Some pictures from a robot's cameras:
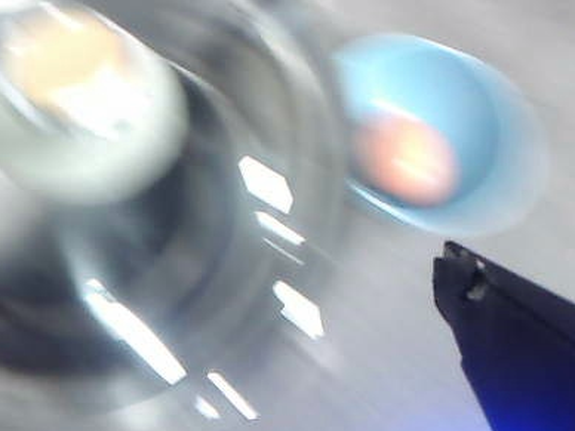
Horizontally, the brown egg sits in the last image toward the right.
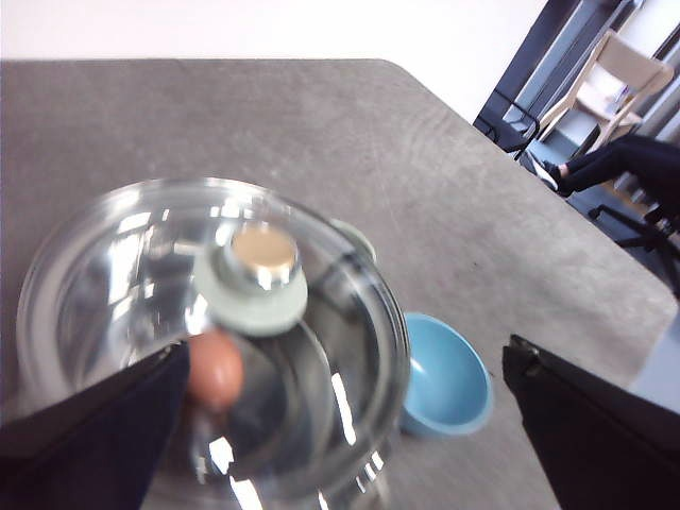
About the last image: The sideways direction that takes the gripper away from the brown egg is right.
